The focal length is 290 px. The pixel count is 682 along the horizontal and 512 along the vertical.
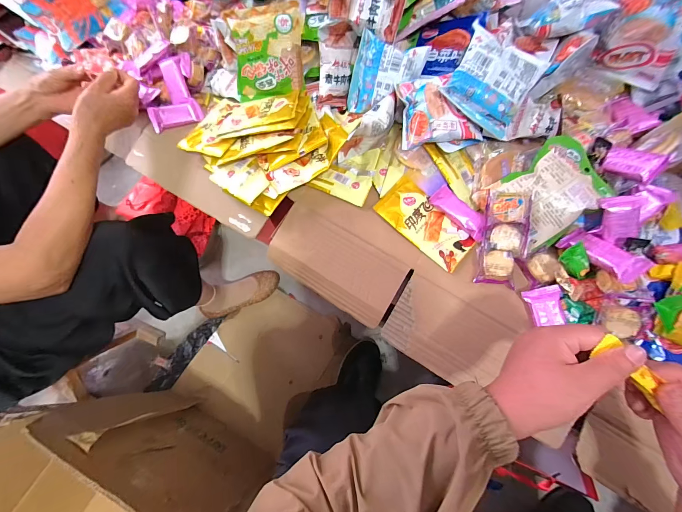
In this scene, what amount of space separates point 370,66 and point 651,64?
1.382 ft

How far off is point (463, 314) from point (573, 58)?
1.342ft

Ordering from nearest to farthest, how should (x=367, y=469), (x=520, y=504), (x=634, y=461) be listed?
(x=367, y=469), (x=634, y=461), (x=520, y=504)

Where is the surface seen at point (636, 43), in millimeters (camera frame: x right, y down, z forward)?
(436, -312, 433)

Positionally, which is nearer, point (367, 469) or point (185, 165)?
point (367, 469)

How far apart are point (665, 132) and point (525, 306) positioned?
0.318 metres

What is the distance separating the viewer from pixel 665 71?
440 mm

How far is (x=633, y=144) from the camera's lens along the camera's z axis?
1.467 feet

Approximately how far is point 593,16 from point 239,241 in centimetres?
91.8

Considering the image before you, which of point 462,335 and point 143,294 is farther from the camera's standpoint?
point 143,294

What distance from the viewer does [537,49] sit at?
47.5 cm

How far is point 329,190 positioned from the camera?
1.604ft

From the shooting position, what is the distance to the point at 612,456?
368 mm

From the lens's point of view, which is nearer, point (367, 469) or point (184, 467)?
point (367, 469)

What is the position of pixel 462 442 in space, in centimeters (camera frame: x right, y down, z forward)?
(10.3, 15.8, 24.9)

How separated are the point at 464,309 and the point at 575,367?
0.565ft

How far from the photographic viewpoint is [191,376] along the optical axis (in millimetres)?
843

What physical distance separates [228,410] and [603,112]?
1.034 metres

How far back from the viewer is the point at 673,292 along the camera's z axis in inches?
14.85

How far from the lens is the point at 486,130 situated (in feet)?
1.460

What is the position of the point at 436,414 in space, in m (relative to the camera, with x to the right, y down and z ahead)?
(0.093, 0.153, 0.285)

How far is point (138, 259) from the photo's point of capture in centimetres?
51.2

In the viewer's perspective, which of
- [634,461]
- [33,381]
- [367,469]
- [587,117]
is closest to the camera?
[367,469]
